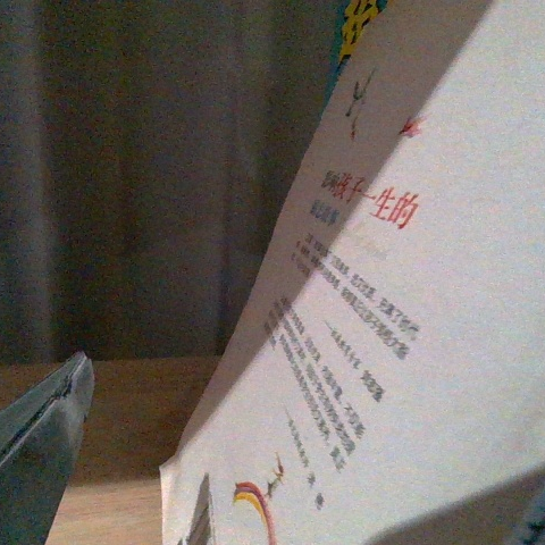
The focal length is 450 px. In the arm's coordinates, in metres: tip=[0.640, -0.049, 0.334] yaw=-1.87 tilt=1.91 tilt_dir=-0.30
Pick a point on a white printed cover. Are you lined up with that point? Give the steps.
White printed cover: at (413, 284)
Going straight down, the gripper lands at: (264, 492)
Gap right in the image: about 0.024 m
Gap up in the image: about -0.014 m, ignoring height (the point only appears above the landing spot because of the viewpoint)
Image right, in the arm's axes = (cos(yaw), sin(yaw)) = (cos(-1.87), sin(-1.87)) = (-0.295, -0.956)
Image up, in the arm's axes = (-sin(yaw), cos(yaw)) = (0.956, -0.295)
Move = gap right * image right + gap up * image up = 0.024 * (-0.295, -0.956) + (-0.014) * (0.956, -0.295) = (-0.020, -0.019) m
New position = tip + move = (0.640, -0.049) + (-0.020, -0.019) = (0.620, -0.068) m
Distance to move = sqrt((-0.020)^2 + (-0.019)^2) = 0.028 m
Lined up (within 0.02 m)? 0.028 >= 0.02, so no
